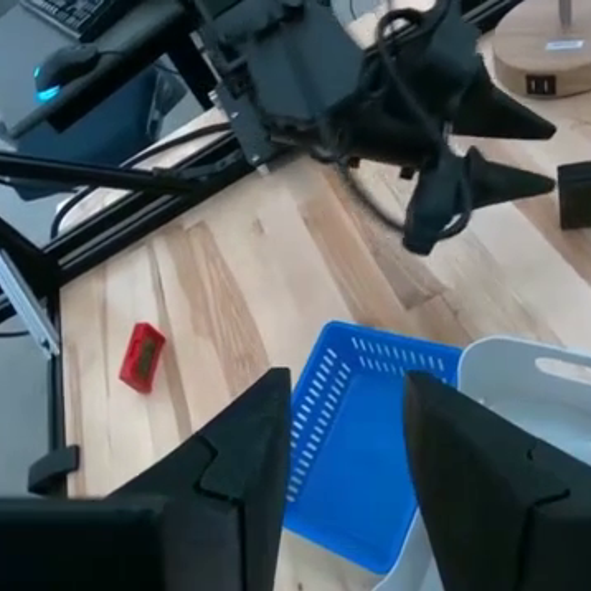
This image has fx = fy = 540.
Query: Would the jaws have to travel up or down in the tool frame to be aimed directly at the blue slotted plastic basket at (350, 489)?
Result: down
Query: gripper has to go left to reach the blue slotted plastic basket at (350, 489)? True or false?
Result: false
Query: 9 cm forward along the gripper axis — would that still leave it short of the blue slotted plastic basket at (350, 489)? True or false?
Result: true
